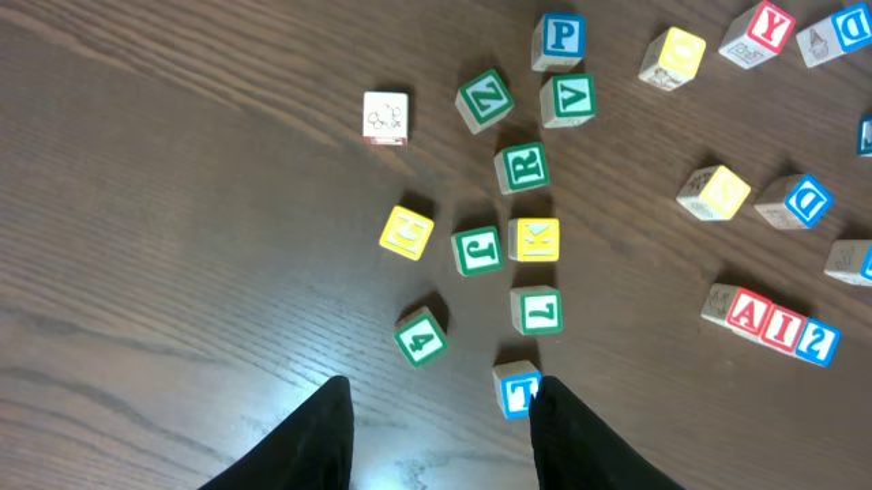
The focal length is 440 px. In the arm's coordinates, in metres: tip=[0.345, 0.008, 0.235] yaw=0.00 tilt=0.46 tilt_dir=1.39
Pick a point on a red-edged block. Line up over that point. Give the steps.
Red-edged block: pixel (785, 324)
Going straight down, the gripper lands at: (408, 288)
Gap right in the picture ≈ 0.280 m
Gap up in the picture ≈ -0.023 m
Picture right, in the arm's axes = (cos(yaw), sin(yaw)) = (cos(0.00), sin(0.00)) = (1.000, 0.000)
Picture up, in the arm's axes = (-sin(yaw), cos(yaw)) = (0.000, 1.000)
Move = gap right × picture right + gap up × picture up = 0.280 × (1.000, 0.000) + (-0.023) × (0.000, 1.000) = (0.280, -0.023) m
Goal = tip + move = (0.345, 0.008) + (0.280, -0.023) = (0.625, -0.015) m
Length of the move = √(0.280² + (-0.023)²) = 0.281 m
Already lined up (within 0.02 m)? 0.281 ≥ 0.02, so no
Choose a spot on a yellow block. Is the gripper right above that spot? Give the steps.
Yellow block: pixel (406, 232)
Going straight down, the gripper lands at: (408, 288)
Gap right in the picture ≈ -0.003 m
Gap up in the picture ≈ 0.042 m
Picture right, in the arm's axes = (cos(yaw), sin(yaw)) = (cos(0.00), sin(0.00)) = (1.000, 0.000)
Picture up, in the arm's axes = (-sin(yaw), cos(yaw)) = (0.000, 1.000)
Move = gap right × picture right + gap up × picture up = -0.003 × (1.000, 0.000) + 0.042 × (0.000, 1.000) = (-0.003, 0.042) m
Goal = tip + move = (0.345, 0.008) + (-0.003, 0.042) = (0.342, 0.050) m
Length of the move = √((-0.003)² + 0.042²) = 0.042 m
Lined up (within 0.02 m)? 0.042 ≥ 0.02, so no
